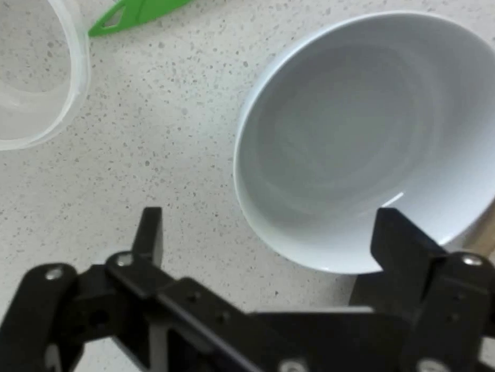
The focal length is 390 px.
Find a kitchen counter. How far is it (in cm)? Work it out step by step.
Location: (88, 191)
Opposite edges: (160, 20), (208, 286)
Size in the image = √((208 − 160)² + (286 − 20)²) = 270 px
True size ≈ 23.5 cm
Depth = focal length × true size / size in the image = 390 × 23.5 / 270 = 33.9 cm
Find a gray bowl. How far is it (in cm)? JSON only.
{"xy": [344, 122], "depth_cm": 30.6}
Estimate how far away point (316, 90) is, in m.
0.296
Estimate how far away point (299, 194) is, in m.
0.332
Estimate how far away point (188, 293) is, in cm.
9.3
